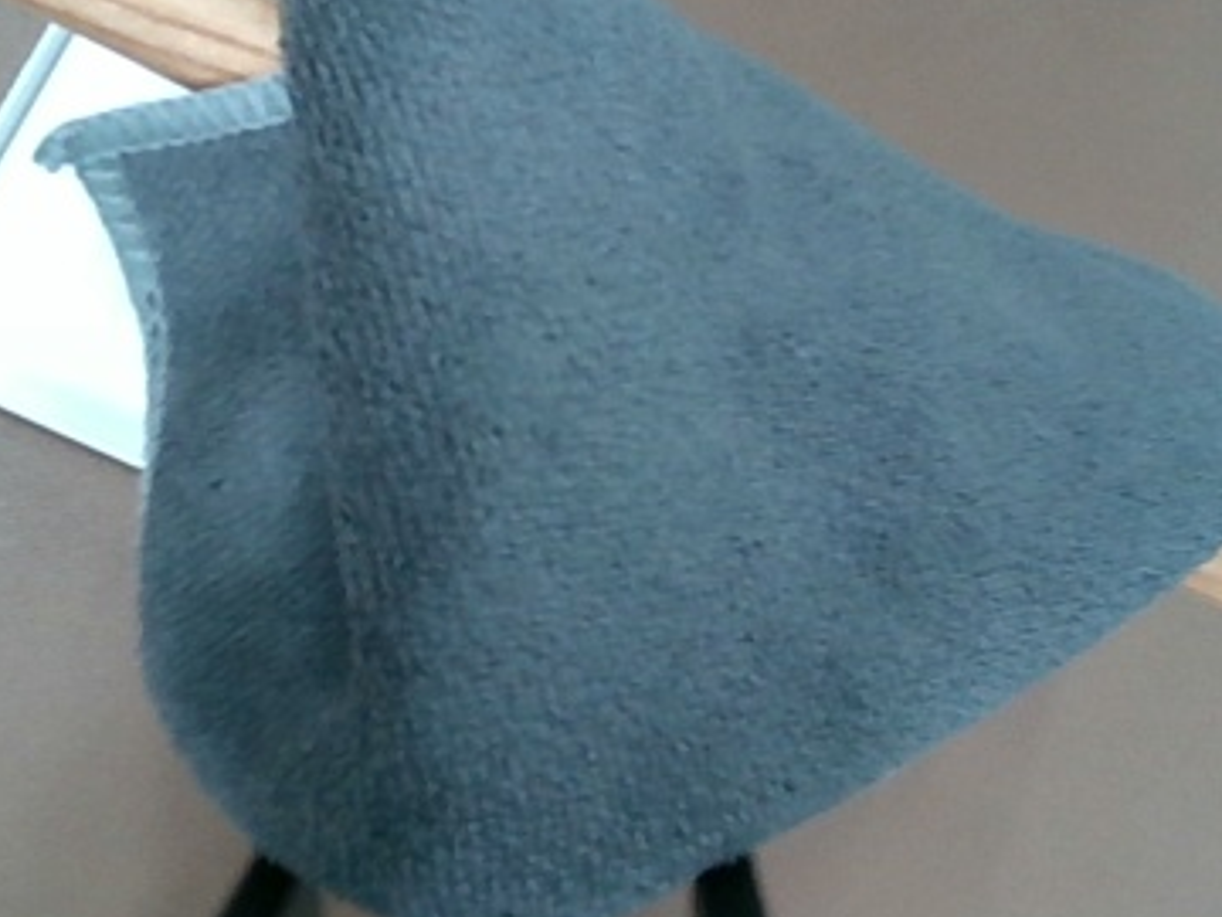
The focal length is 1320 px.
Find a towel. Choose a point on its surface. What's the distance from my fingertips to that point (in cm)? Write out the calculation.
Where the fingertips would meet: at (505, 909), depth ~ 16.4 cm
Towel: at (639, 456), depth ~ 12.9 cm
Ahead = object depth - fingertip depth = 12.9 - 16.4 = -3.5 cm
Right of the fingertips ~ 1.5 cm
Down from the fingertips ~ -5.8 cm
Distance = sqrt(ahead**2 + right**2 + down**2) = sqrt((-3.5)**2 + 1.5**2 + (-5.8)**2) = 6.9 cm
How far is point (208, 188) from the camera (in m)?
0.15
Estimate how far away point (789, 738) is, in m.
0.13
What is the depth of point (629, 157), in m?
0.14
